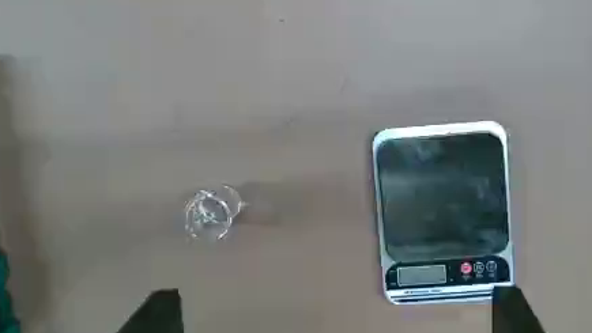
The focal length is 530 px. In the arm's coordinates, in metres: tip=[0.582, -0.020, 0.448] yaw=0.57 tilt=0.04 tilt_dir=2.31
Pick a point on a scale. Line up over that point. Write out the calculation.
Scale: pixel (442, 190)
Where the gripper would land: (367, 122)
Error right in the picture ≈ 0.083 m
Error up in the picture ≈ -0.075 m
Picture right, in the arm's axes = (cos(yaw), sin(yaw)) = (cos(0.57), sin(0.57)) = (0.842, 0.540)
Picture up, in the arm's axes = (-sin(yaw), cos(yaw)) = (-0.540, 0.842)
Move = error right × picture right + error up × picture up = 0.083 × (0.842, 0.540) + (-0.075) × (-0.540, 0.842) = (0.110, -0.018) m
Target = tip + move = (0.582, -0.020) + (0.110, -0.018) = (0.692, -0.038) m
Length of the move = √(0.110² + (-0.018)²) = 0.111 m
Lined up already (within 0.02 m)? 0.111 ≥ 0.02, so no
